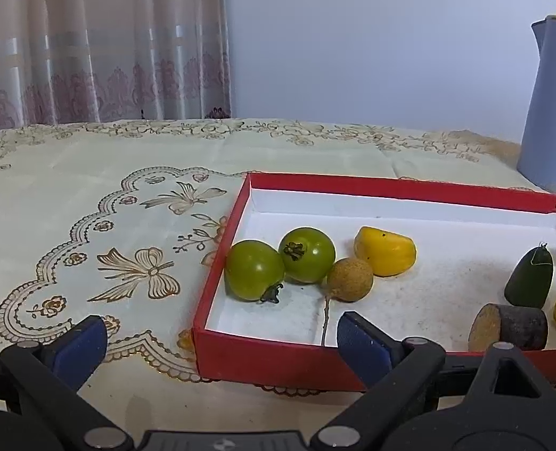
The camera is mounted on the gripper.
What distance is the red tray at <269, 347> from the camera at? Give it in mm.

164 millimetres

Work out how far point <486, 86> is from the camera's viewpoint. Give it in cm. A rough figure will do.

105 centimetres

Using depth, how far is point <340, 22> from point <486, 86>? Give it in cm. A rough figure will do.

49 centimetres

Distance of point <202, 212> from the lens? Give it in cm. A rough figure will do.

34 centimetres

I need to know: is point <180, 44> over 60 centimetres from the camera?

yes

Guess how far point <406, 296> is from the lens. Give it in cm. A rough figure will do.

24 centimetres

